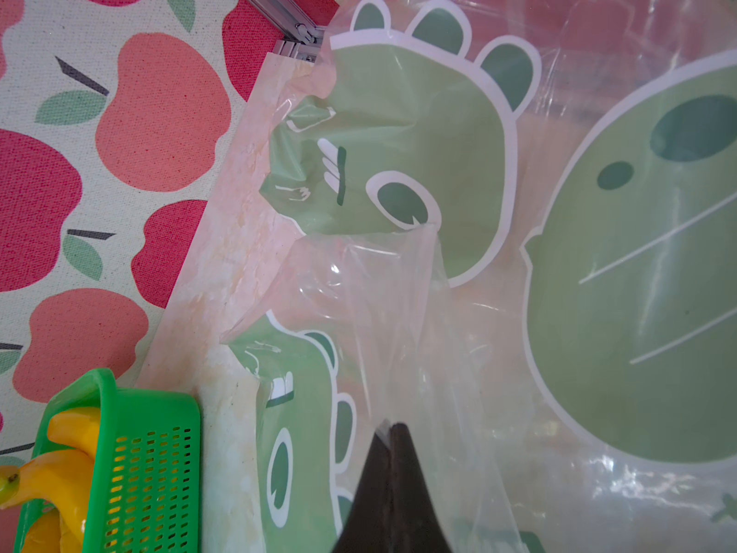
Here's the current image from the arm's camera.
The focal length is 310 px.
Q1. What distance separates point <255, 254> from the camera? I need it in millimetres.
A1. About 358 mm

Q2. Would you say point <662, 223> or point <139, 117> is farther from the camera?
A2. Point <139, 117>

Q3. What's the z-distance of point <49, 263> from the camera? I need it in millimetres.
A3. About 422 mm

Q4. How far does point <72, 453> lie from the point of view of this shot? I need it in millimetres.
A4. About 323 mm

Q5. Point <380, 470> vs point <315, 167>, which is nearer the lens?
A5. Point <380, 470>

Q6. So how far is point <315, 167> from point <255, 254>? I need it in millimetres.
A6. About 216 mm

